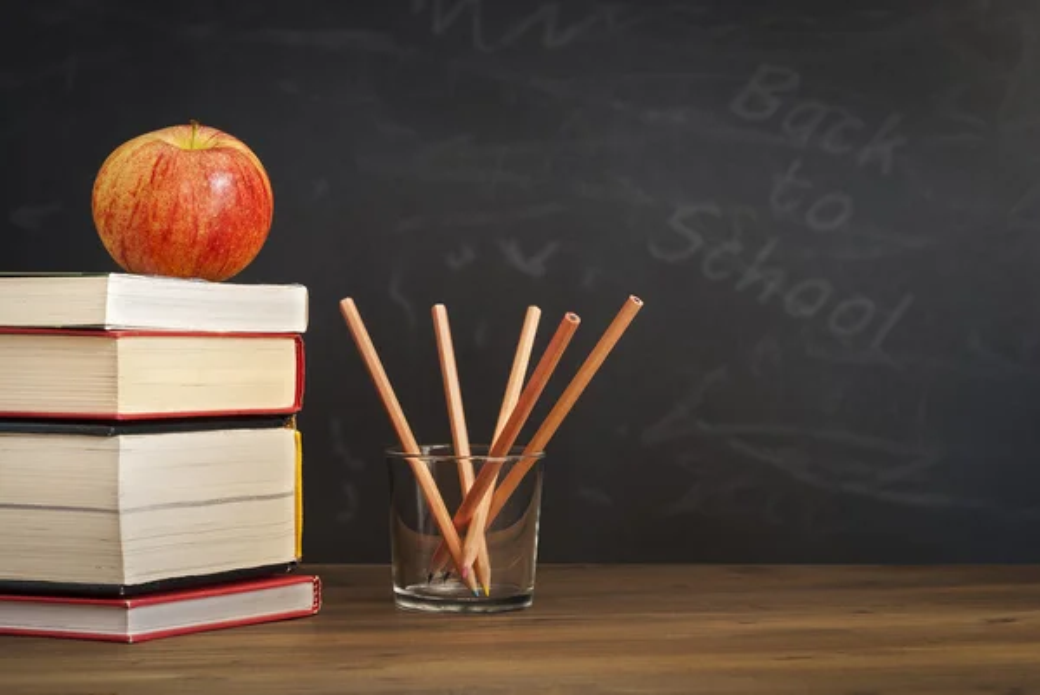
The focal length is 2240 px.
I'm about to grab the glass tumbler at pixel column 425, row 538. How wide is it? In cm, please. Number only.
7.8
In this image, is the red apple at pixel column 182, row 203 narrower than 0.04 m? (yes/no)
No
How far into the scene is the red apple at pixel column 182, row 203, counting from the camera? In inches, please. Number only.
38.6
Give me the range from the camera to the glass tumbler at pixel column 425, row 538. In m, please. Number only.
1.006
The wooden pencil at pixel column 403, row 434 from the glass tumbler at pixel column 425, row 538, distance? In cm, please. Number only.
4.9
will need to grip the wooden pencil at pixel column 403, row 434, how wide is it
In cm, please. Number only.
0.6
